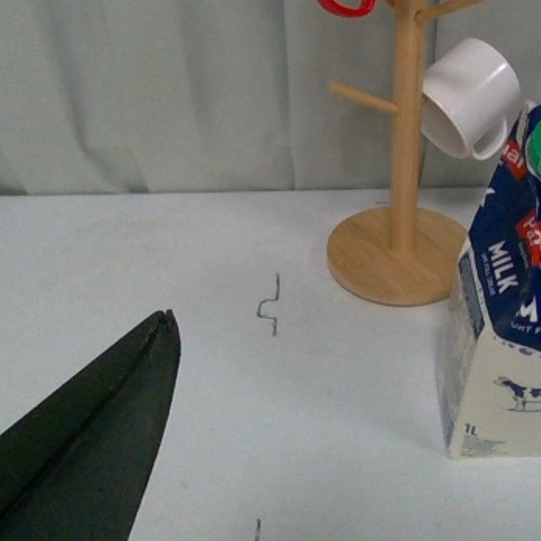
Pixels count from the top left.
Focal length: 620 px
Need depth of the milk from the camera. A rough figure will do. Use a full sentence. In camera coordinates, the milk has a depth of 0.29 meters.
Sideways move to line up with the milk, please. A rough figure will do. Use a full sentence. Laterally, the milk lies away from the gripper tips by 0.06 meters to the right.
